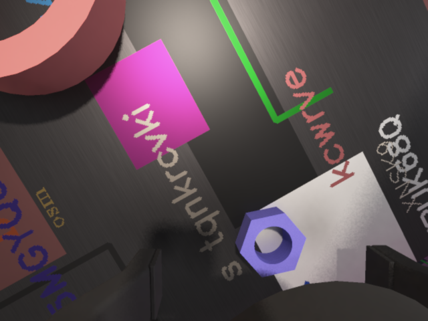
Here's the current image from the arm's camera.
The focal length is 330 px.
Operator: Is the nut at (280, 255) less than 10 inches from the camera?
Robot: yes
Operator: Range to the point at (133, 215)?
Robot: 7.3 inches
Operator: Estimate the real-world distance between the nut at (280, 255) and the point at (274, 88).
Robot: 3.7 inches
Operator: Camera distance of the point at (144, 229)?
Robot: 7.3 inches
Operator: Range to the point at (170, 283)?
Robot: 7.5 inches
